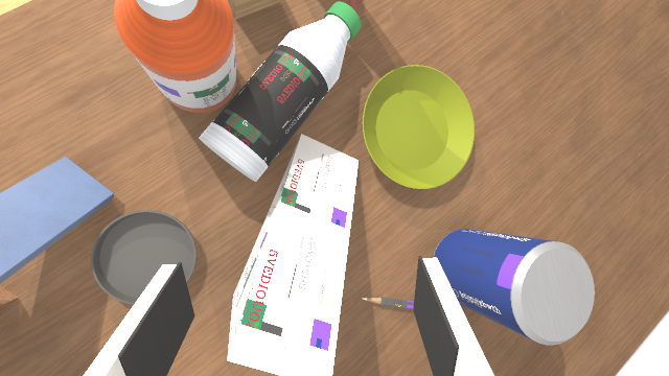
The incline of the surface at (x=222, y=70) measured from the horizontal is 90°.
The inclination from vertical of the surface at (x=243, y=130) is 83°.
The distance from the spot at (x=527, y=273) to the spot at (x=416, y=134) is 0.158 metres.
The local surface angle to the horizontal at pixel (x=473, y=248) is 90°.
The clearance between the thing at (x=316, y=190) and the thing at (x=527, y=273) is 0.105 metres.
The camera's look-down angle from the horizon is 75°.
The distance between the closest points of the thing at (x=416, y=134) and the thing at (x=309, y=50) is 0.032 metres.
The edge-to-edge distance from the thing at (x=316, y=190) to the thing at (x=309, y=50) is 0.012 metres.
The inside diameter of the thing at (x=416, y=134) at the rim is 0.114 metres.
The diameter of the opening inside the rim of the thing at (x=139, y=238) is 0.069 metres.
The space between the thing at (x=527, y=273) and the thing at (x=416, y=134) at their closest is 0.051 metres.
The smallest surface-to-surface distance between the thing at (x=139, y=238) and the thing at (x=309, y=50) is 0.060 metres.
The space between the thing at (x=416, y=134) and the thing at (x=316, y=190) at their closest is 0.017 metres.
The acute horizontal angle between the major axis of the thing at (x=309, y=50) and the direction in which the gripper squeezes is 51°.
